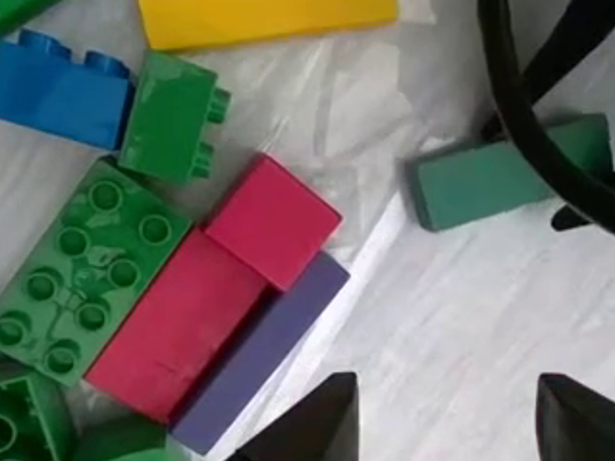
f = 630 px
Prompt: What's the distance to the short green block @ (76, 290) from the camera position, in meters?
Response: That's 0.183 meters.

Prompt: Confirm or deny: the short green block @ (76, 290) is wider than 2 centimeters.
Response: Yes

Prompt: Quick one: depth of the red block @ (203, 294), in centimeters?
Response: Approximately 19.5 centimeters.

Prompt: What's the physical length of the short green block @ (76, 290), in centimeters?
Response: Looks like 6.3 centimeters.

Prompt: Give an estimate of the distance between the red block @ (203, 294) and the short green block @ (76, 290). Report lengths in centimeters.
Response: About 3.6 centimeters, straight-line.

